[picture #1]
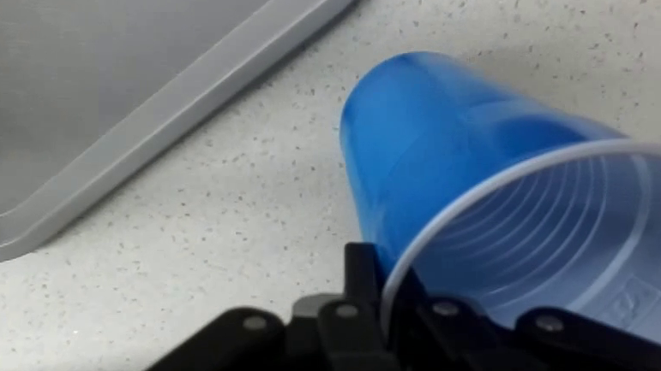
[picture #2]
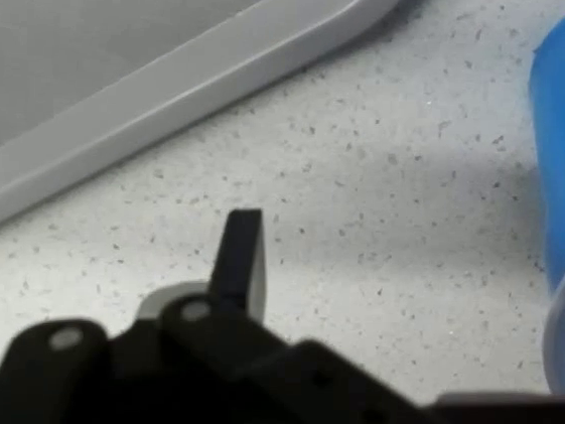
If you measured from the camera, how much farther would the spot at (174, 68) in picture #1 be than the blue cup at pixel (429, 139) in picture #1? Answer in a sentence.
The spot at (174, 68) in picture #1 is farther by 13.2 cm.
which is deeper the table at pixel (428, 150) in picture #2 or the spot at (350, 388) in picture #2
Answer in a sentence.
It's the table at pixel (428, 150) in picture #2.
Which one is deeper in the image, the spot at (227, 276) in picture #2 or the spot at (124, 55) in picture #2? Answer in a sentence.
I'd go with the spot at (124, 55) in picture #2.
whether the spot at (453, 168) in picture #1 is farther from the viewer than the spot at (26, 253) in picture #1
No
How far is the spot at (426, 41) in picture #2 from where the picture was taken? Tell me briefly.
Somewhere near 23.6 cm.
